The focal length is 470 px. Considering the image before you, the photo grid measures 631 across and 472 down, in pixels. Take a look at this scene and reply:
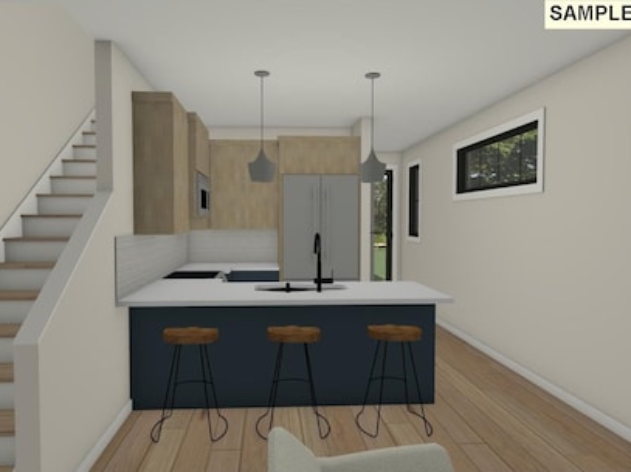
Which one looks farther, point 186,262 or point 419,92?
point 186,262

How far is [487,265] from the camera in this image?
5.69m

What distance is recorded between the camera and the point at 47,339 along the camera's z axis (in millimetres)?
2265

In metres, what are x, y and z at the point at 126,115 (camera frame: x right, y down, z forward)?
(-1.50, -0.96, 3.64)

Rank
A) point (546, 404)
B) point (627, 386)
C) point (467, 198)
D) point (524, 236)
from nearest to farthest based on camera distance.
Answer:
point (627, 386) < point (546, 404) < point (524, 236) < point (467, 198)

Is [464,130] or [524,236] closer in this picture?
[524,236]

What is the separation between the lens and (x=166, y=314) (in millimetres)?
3767

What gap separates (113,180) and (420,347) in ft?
9.24

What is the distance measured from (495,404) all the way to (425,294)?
3.86 ft

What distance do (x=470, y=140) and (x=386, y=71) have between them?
2.25m

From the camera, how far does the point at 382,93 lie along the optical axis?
197 inches

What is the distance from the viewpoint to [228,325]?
387 centimetres

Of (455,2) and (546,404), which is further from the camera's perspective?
(546,404)

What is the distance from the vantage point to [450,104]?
551 centimetres

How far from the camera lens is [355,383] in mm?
3996

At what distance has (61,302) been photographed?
243 cm

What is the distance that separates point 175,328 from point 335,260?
2.89 meters

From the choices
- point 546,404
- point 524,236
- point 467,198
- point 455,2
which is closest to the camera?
point 455,2

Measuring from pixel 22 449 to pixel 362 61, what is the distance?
3553 mm

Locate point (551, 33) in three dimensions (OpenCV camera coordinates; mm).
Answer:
(1675, -1450, 3439)

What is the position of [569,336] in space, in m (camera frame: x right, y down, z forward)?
(2.18, 0.87, 4.15)

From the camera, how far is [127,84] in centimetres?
377

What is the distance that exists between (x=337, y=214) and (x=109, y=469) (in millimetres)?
3930
